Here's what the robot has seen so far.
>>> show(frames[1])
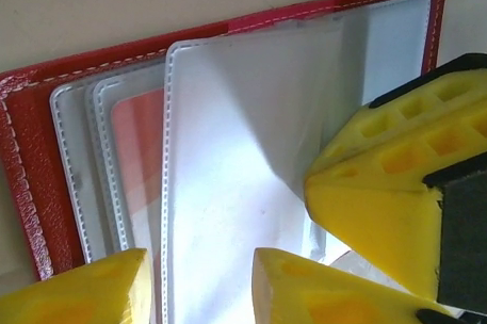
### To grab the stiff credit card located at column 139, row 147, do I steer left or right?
left

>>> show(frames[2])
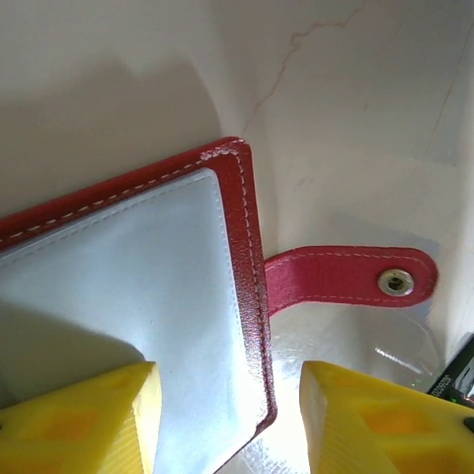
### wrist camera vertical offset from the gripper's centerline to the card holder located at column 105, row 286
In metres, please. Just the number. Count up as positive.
+0.03

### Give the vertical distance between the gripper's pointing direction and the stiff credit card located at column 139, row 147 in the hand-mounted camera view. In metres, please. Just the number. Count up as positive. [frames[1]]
+0.02

